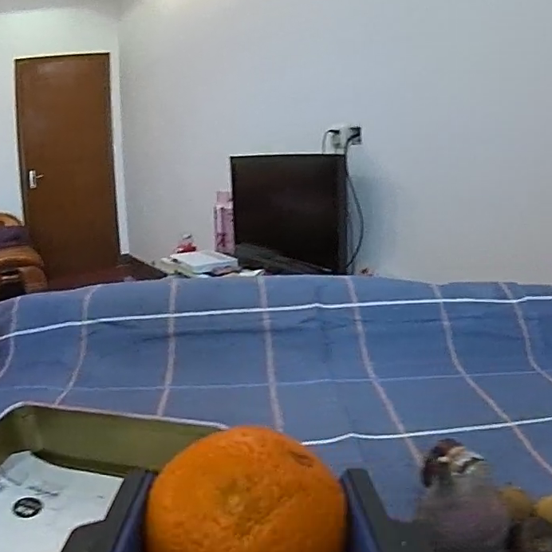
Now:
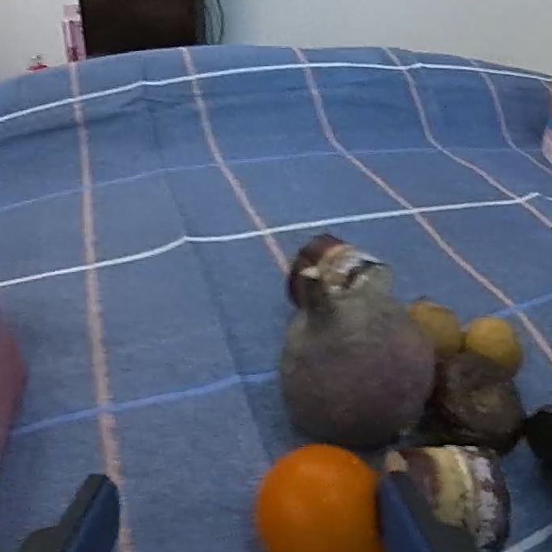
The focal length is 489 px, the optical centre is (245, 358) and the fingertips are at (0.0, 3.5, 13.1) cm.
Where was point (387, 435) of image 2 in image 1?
out of view
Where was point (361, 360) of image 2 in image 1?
[466, 511]
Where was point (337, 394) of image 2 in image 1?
[448, 530]
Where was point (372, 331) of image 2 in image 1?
[474, 495]
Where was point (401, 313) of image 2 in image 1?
[494, 490]
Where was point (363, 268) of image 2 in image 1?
[472, 462]
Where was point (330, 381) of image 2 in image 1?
[446, 523]
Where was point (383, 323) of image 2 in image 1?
[481, 491]
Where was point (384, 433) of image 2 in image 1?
out of view
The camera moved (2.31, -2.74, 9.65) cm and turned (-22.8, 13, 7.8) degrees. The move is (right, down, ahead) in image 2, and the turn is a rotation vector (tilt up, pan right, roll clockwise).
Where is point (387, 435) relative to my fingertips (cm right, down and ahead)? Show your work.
Match in image 1: out of view, so can't triangulate
Depth ≈ 13.8 cm
Right of the camera ≈ 4.2 cm
Down from the camera ≈ 2.3 cm
Offset = (right, down, depth) - fingertips = (4.2, 2.3, 13.8) - (0.0, 3.5, 13.1) = (4.2, -1.2, 0.7) cm
Between the fingers? maybe
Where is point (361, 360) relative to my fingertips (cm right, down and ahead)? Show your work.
Match in image 1: (466, 511)
Lens distortion: too large to triangulate
Depth ≈ 12.9 cm
Right of the camera = (x - centre x) * depth / focal length = (361 - 245) * 12.9 / 489 = 3.1 cm
Down from the camera = (y - centre y) * depth / focal length = (360 - 358) * 12.9 / 489 = 0.1 cm
Offset = (right, down, depth) - fingertips = (3.1, 0.1, 12.9) - (0.0, 3.5, 13.1) = (3.1, -3.4, -0.2) cm
Between the fingers? no
